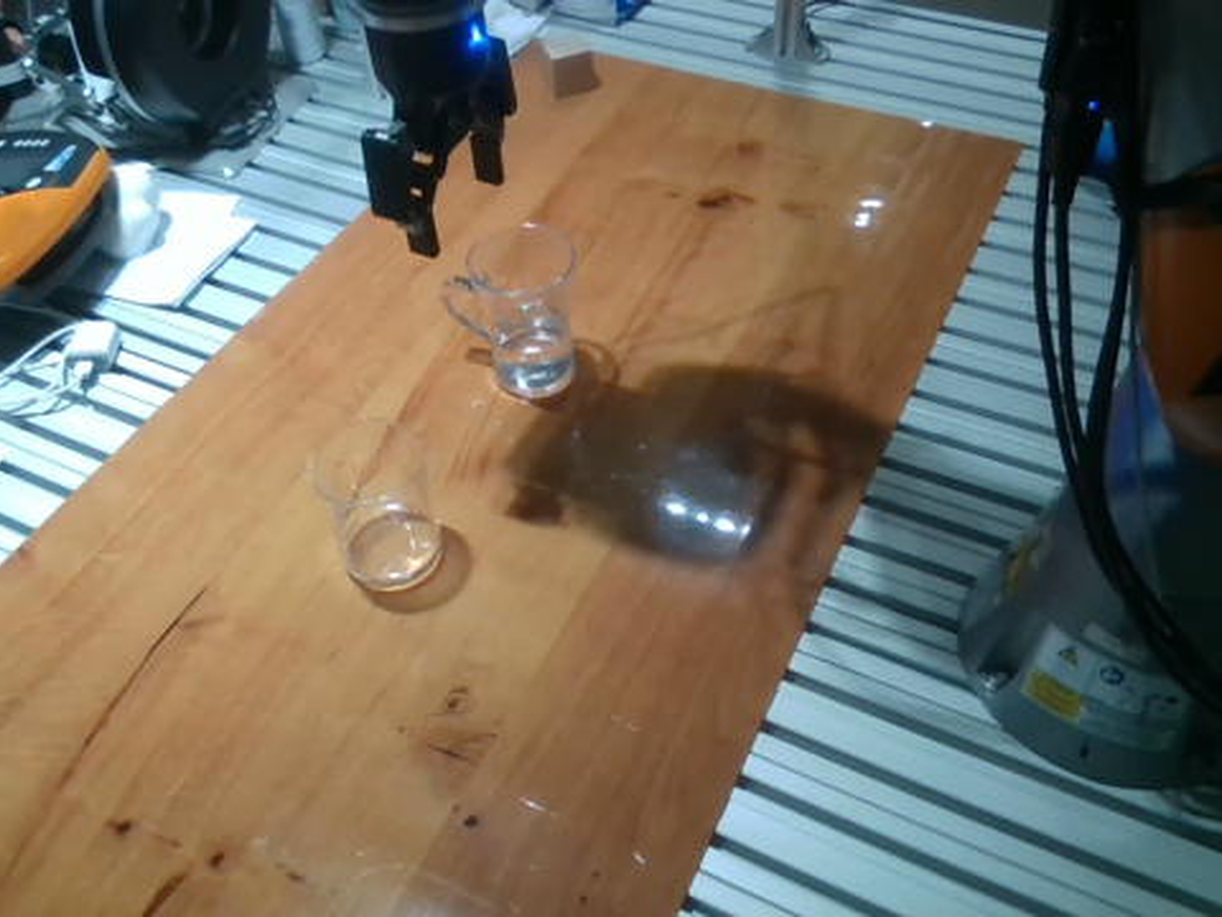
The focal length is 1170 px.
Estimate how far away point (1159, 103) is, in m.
0.48
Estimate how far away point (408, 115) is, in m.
0.74
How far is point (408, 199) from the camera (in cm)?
74.7
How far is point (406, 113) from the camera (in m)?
0.74
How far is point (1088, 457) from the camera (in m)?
0.69
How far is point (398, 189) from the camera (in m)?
0.74
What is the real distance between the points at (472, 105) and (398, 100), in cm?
5.5
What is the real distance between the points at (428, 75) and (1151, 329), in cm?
43.9
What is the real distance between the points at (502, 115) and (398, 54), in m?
0.13
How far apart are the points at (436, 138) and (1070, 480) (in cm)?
44.9
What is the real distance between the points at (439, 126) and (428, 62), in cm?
5.4
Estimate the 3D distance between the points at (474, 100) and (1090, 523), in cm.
46.7
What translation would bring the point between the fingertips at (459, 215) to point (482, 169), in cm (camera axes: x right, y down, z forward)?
1.4, -3.8, 2.0
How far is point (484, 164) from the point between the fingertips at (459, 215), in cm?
4.6
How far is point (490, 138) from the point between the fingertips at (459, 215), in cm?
5.8
